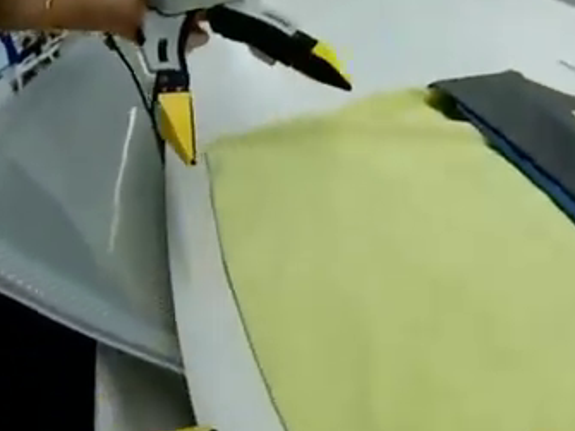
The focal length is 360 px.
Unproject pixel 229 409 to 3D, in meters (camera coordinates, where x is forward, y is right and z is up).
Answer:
(0.172, -0.035, -0.100)

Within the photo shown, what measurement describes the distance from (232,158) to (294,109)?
98mm

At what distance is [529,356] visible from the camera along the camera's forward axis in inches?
5.83

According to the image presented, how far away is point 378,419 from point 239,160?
0.249 m

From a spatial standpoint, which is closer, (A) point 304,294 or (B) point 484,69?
(A) point 304,294

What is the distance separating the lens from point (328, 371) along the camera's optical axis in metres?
0.174

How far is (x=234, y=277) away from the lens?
0.236m

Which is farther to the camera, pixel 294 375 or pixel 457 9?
pixel 457 9

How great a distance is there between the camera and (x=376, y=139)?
0.308m

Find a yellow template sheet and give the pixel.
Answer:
(426, 308)

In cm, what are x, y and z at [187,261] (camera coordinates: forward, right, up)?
(25.8, -7.3, -3.2)

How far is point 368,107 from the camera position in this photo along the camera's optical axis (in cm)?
35.2

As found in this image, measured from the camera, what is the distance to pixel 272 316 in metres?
0.207

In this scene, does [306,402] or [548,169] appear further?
[548,169]

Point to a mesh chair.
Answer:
(66, 205)

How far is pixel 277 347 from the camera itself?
0.629ft

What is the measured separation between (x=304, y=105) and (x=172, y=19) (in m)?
0.186

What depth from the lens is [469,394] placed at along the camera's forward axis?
0.475 ft

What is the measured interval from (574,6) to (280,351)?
3.122 m
